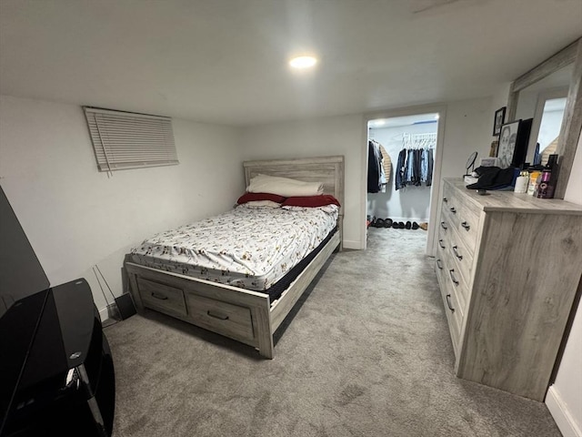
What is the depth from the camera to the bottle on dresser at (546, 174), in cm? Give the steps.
Edges: (553, 153), (544, 198)
Actual size across the line of sight ≈ 25.9 cm
Apparent size = sqrt((553 - 544)^2 + (198 - 153)^2) = 46 px
Focal length ≈ 240 px
Distance from the camera = focal length * actual size / apparent size = 240 * 25.9 / 46 = 135.1 cm
